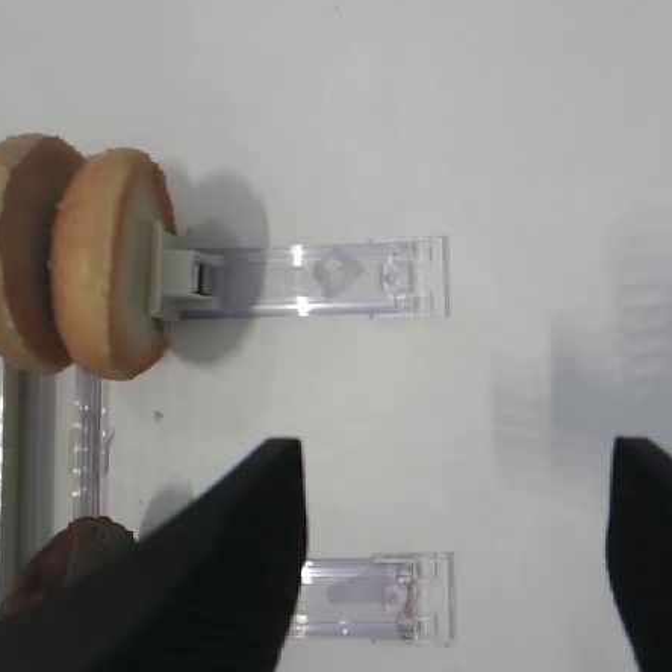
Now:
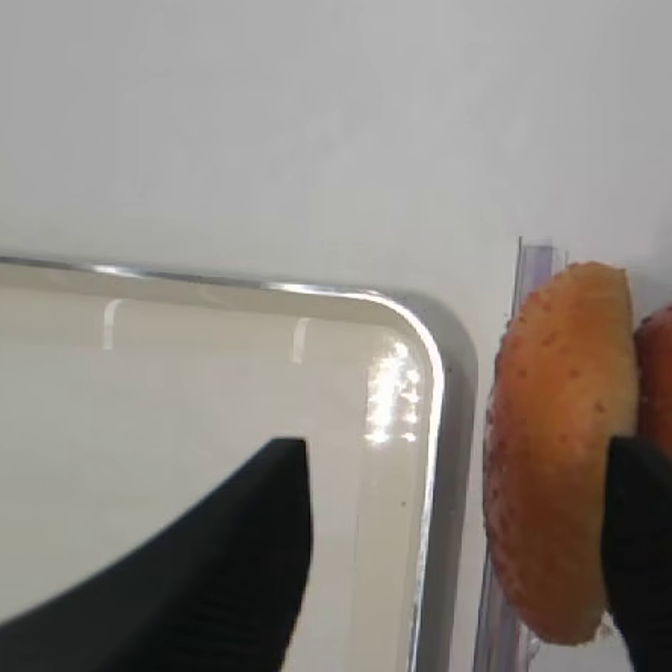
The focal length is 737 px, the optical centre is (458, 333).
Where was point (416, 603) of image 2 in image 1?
[8, 409]
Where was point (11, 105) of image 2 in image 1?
out of view
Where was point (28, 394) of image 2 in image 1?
out of view
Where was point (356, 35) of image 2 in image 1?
out of view
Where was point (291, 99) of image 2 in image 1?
out of view
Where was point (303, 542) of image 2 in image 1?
on the gripper
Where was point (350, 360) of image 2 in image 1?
out of view
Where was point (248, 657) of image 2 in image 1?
on the gripper
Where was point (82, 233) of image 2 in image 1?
out of view
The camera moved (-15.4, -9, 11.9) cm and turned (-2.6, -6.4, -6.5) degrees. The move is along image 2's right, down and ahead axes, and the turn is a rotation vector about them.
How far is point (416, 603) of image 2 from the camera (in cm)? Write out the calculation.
In image 1: (8, 409)
Lens distortion: small
Corrected for the turn = (8, 409) rotated by (2.6, 6.4, 6.5) degrees = (111, 328)
Shift in x = 111 - 416 = -305 px
Pixels from centre = 111 - 458 = -347 px
Depth = (focal length * move right - pixels from centre * move ahead) / shift = (737 * (-15.4) - (-347) * 11.9) / (-305) = (-11349.8 - (-4129.3)) / (-305) = -7220.5 / (-305) = 23.7 cm
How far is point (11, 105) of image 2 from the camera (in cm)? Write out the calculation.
In image 1: out of view, so can't triangulate
Depth by eye ≈ 29.4 cm
